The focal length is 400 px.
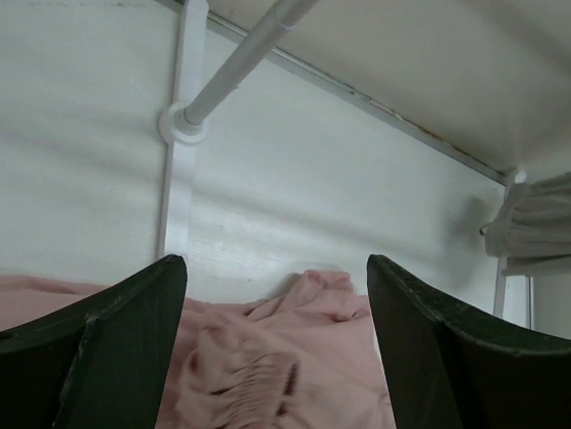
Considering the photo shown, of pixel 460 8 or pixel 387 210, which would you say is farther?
pixel 387 210

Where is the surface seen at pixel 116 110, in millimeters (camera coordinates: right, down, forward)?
(-204, -125, 484)

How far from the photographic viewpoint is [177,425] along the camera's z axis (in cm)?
42.3

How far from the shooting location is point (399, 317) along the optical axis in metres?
0.105

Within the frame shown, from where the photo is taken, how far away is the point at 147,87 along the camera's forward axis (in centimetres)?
50.8

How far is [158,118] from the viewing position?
1.665 feet

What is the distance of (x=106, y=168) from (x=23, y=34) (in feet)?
0.563

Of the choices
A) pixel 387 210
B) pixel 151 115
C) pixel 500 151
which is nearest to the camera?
pixel 151 115

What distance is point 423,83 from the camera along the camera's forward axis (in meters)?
0.659

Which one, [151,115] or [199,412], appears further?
[151,115]

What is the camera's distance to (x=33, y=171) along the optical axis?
0.429 m

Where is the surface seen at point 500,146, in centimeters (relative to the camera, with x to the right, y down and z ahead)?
(44.0, -13.9, 80.9)

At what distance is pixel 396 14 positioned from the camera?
53.6cm

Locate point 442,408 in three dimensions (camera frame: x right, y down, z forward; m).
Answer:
(0.030, 0.038, 0.076)

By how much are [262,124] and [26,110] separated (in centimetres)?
29.4

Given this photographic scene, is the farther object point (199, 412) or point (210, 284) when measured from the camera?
point (210, 284)

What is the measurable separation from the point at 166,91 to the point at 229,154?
115mm

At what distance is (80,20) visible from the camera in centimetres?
48.2

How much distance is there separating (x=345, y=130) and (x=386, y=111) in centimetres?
11.7

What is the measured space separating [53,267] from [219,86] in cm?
25.8

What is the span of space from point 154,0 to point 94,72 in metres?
0.140

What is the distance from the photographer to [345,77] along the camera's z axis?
677mm

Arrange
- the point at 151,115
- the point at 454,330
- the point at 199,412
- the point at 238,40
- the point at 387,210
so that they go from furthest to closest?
1. the point at 387,210
2. the point at 238,40
3. the point at 151,115
4. the point at 199,412
5. the point at 454,330
